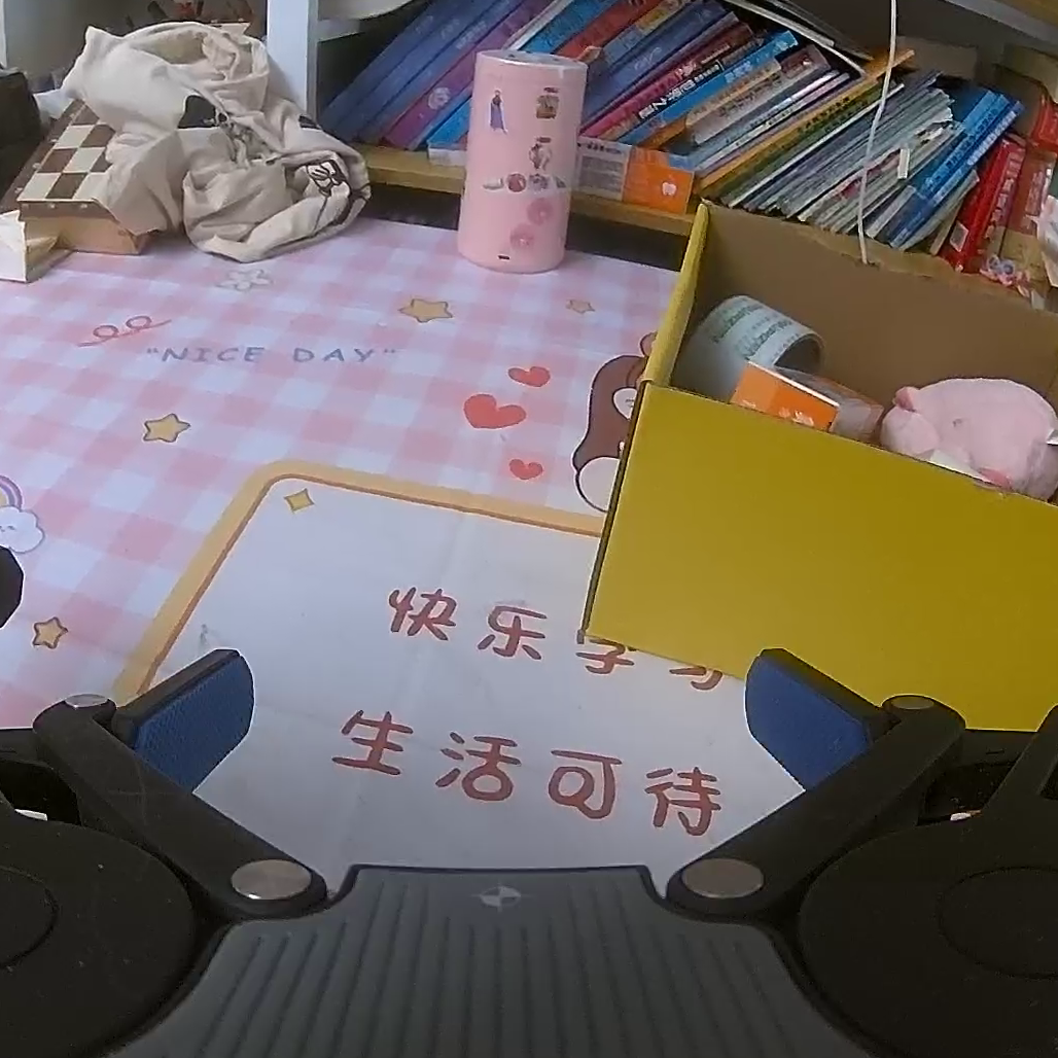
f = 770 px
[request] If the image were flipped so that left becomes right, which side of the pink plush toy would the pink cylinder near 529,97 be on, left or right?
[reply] right
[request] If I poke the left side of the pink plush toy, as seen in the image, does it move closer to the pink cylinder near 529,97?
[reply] no
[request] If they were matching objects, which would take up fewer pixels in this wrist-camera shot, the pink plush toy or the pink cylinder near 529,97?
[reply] the pink cylinder
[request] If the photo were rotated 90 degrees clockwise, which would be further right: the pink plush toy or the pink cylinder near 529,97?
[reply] the pink cylinder
